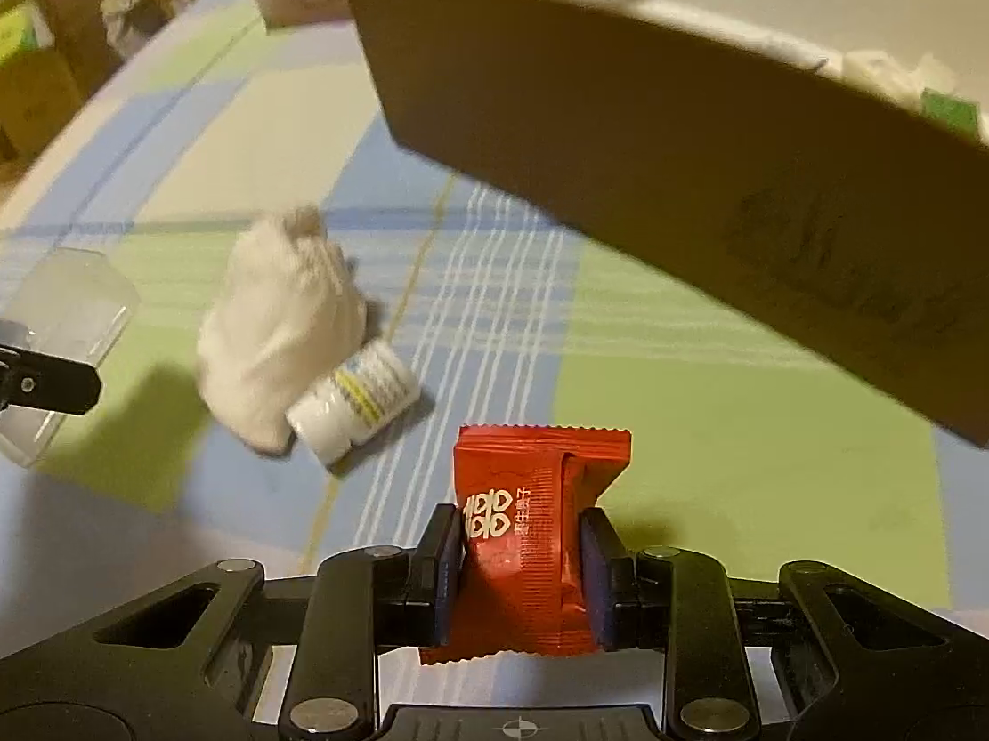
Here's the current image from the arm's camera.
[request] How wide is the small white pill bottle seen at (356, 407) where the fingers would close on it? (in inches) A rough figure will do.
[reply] 1 in
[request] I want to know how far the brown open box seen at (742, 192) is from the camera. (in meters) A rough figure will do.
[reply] I'd estimate 0.21 m.
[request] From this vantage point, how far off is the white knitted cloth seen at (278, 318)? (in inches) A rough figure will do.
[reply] Close to 9 in.
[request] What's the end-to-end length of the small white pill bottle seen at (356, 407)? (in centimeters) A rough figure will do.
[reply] About 5 cm, I think.
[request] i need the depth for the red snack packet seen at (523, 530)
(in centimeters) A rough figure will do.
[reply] 13 cm or so.
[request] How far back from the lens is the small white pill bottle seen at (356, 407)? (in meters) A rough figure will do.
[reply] Around 0.23 m.
